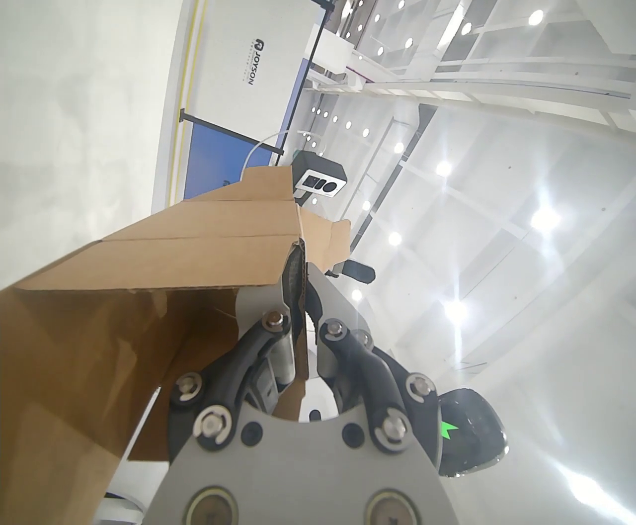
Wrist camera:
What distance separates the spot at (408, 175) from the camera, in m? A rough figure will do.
5.4
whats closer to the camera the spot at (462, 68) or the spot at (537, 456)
spot at (537, 456)
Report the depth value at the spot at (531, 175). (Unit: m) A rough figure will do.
3.5
